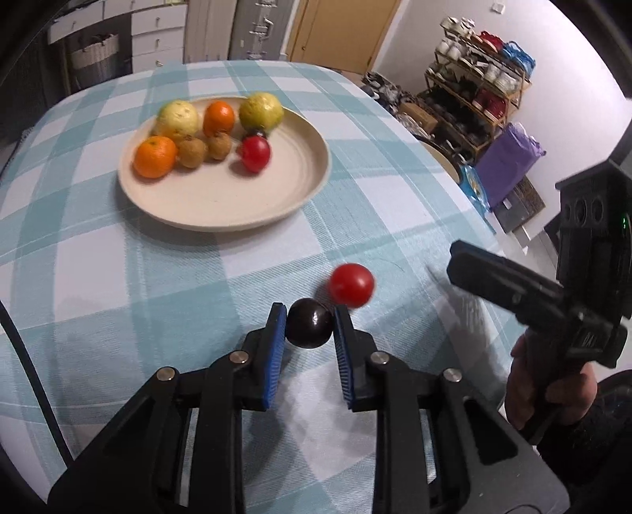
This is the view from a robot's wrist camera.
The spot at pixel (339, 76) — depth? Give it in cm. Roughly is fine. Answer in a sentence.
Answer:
I'd say 50 centimetres.
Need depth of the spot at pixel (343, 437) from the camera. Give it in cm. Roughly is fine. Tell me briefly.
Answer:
About 13 centimetres.
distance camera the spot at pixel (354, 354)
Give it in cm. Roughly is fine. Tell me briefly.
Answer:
Depth: 8 centimetres.
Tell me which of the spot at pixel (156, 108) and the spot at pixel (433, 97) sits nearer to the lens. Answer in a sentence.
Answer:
The spot at pixel (156, 108) is in front.
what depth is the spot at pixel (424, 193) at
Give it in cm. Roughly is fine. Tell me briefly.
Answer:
Maybe 30 centimetres.
